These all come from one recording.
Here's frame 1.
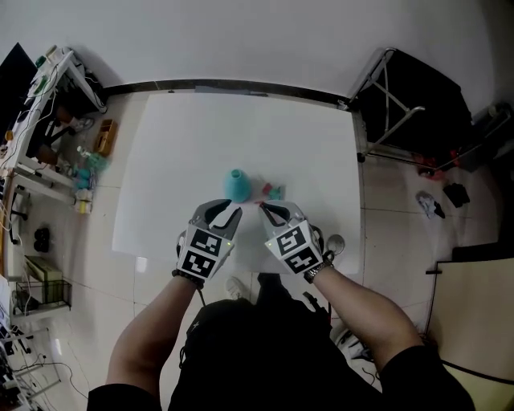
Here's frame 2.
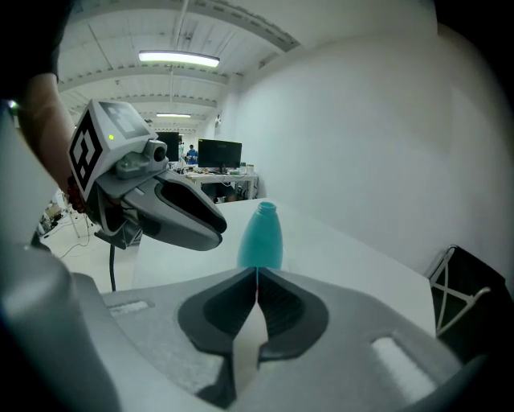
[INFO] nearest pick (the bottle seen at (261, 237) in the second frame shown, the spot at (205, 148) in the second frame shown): The bottle seen at (261, 237) in the second frame shown
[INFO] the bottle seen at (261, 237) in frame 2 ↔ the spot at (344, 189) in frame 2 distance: 1.109 meters
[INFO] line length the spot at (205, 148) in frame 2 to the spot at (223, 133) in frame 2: 1.345 meters
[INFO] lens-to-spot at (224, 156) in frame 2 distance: 1.564 meters
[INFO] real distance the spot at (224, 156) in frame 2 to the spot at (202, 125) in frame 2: 4.145 meters
